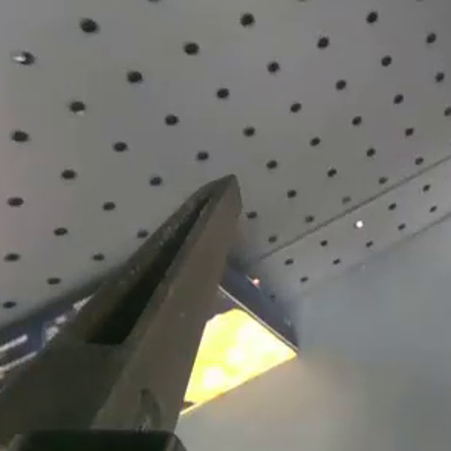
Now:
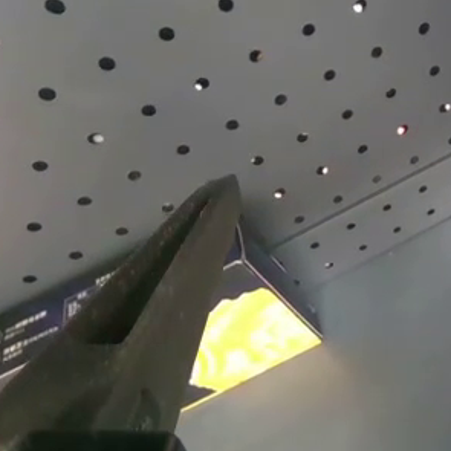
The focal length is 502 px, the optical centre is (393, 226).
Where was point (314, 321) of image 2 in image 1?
[289, 335]
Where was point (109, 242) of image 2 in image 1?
[86, 267]
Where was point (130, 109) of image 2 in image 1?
[103, 146]
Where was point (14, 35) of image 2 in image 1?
out of view
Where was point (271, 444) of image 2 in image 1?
out of view
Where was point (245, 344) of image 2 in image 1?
[221, 360]
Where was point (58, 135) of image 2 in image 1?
[33, 173]
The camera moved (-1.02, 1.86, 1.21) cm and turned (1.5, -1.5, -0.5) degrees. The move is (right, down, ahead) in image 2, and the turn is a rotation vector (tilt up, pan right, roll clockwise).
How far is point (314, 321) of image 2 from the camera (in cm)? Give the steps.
Match in image 1: (289, 335)
Lens distortion: small
Without the rotation = (289, 335) rotated by (-1.5, 1.5, 0.5) degrees = (301, 347)
Shift in y = 347 - 321 = 26 px
Pixels from centre = 347 - 226 = 121 px
Depth = (focal length × move down - pixels from centre × move ahead) / shift = (502 × 1.86 - 121 × 1.21) / 26 = (933.72 - 146.41) / 26 = 787.31 / 26 = 30.3 cm
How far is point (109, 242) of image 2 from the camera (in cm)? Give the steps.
Match in image 1: (86, 267)
Lens distortion: small
Without the rotation = (86, 267) rotated by (-1.5, 1.5, 0.5) degrees = (103, 277)
Shift in y = 277 - 242 = 35 px
Pixels from centre = 277 - 226 = 51 px
Depth = (focal length × move down - pixels from centre × move ahead) / shift = (502 × 1.86 - 51 × 1.21) / 35 = (933.72 - 61.71) / 35 = 872.01 / 35 = 24.9 cm
